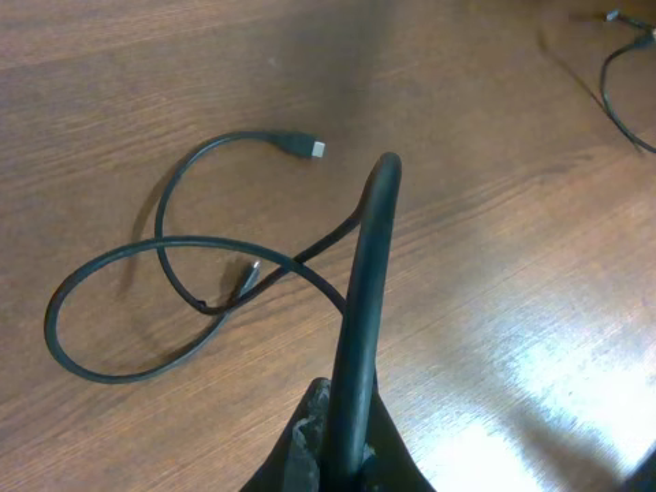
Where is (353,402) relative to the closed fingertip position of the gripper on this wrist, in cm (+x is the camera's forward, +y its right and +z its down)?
(-2.6, 0.0, -0.9)

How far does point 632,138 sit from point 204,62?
54.4 cm

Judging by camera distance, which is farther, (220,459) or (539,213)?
(539,213)

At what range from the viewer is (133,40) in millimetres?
401

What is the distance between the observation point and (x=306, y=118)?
0.432 metres

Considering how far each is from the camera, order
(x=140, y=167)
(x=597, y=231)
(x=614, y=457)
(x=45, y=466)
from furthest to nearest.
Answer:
(x=597, y=231) > (x=614, y=457) > (x=140, y=167) > (x=45, y=466)

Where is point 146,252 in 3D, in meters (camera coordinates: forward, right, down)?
(0.356, -0.142, 0.005)

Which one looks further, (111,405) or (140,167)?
(140,167)

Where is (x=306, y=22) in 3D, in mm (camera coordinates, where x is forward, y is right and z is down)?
(463, -22, -233)

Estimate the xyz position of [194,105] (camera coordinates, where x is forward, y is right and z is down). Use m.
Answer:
(0.401, -0.118, -0.125)

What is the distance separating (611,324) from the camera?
474 mm

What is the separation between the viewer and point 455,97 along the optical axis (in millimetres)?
495

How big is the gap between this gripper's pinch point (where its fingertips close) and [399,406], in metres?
0.310

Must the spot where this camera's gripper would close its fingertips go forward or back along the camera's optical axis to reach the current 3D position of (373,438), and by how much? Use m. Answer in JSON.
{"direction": "back", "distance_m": 0.027}

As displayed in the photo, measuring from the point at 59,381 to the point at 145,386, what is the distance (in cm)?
5.6

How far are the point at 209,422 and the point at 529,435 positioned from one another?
29.4cm

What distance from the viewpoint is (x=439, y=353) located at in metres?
0.405

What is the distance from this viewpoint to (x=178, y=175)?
0.377m

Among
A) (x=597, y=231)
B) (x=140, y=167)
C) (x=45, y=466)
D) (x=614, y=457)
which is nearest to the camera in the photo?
(x=45, y=466)

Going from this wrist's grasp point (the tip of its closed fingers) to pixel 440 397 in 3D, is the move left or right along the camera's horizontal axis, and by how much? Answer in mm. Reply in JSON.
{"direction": "right", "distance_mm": 98}

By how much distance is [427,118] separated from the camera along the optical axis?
475mm

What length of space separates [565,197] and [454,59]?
8.15 inches

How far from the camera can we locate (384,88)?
469 millimetres

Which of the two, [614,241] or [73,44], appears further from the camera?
[614,241]

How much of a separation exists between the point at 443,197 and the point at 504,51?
0.235 metres

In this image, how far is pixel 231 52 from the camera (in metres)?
0.427

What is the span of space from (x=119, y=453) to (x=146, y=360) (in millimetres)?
64
